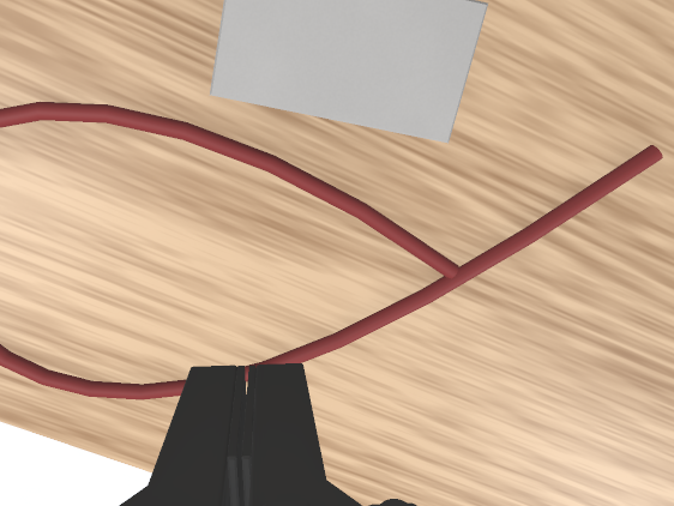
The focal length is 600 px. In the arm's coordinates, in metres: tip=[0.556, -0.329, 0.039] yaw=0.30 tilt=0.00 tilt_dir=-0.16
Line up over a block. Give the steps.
Block: at (344, 46)
Spot straight below the gripper: (261, 229)
Gap right in the picture ≈ 0.027 m
Gap up in the picture ≈ 0.071 m
Picture right, in the arm's axes = (cos(yaw), sin(yaw)) = (cos(0.30), sin(0.30)) = (0.955, 0.296)
Picture up, in the arm's axes = (-sin(yaw), cos(yaw)) = (-0.296, 0.955)
Move = gap right · picture right + gap up · picture up = 0.027 · (0.955, 0.296) + 0.071 · (-0.296, 0.955) = (0.005, 0.076) m
Target = tip + move = (0.556, -0.329) + (0.005, 0.076) = (0.561, -0.253) m
Distance to move = √(0.005² + 0.076²) = 0.076 m
Lined up to begin with (within 0.02 m)? 0.076 ≥ 0.02, so no
